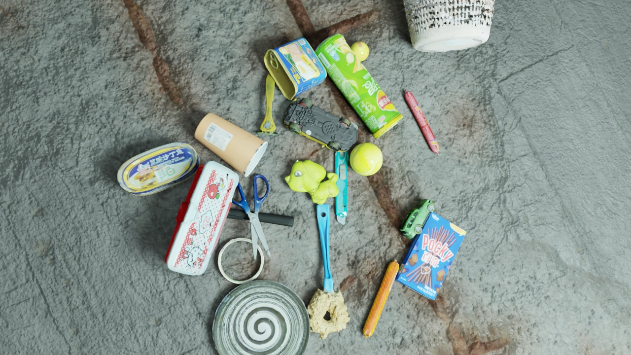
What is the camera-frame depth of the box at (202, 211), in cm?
80.7
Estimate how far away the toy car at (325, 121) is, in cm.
90.4
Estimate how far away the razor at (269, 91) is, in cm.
90.4
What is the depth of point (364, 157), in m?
0.86
